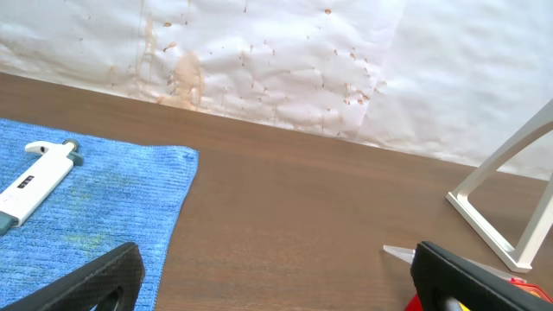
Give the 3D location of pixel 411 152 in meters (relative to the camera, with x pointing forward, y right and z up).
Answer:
(0.678, 0.342, 0.010)

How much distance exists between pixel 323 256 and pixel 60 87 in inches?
22.86

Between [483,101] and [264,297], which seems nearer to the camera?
[264,297]

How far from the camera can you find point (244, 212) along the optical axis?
1.190 ft

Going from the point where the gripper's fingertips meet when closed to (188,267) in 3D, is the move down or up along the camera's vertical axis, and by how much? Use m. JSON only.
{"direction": "down", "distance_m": 0.073}

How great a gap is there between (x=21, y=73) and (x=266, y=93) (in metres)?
0.49

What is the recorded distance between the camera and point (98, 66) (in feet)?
1.81

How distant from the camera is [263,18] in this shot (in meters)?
0.53

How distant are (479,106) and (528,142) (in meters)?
0.26

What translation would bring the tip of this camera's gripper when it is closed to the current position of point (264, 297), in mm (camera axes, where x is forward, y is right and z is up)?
(170, -6, -99)

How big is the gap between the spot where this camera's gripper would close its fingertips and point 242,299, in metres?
0.19

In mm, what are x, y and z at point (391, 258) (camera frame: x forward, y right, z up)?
(353, 153, -129)

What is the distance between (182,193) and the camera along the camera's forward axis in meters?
0.36

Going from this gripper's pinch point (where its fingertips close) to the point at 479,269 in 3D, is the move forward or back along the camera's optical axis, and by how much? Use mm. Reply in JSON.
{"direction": "back", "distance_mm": 25}

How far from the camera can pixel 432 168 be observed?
63.1cm

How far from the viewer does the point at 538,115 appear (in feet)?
1.28

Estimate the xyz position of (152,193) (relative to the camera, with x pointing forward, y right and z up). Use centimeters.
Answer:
(34.6, -14.7, -4.6)

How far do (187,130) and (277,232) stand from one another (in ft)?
0.90

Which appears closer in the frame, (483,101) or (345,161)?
(345,161)

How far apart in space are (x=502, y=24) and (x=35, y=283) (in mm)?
824

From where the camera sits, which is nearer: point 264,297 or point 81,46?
point 264,297

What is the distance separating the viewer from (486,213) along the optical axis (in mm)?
512

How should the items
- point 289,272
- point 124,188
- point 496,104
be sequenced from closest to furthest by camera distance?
1. point 289,272
2. point 124,188
3. point 496,104

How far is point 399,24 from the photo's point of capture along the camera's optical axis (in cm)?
54.6

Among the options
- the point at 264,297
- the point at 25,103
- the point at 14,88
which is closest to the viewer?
the point at 264,297

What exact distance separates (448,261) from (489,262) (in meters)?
0.43

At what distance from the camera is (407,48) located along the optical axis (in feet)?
1.86
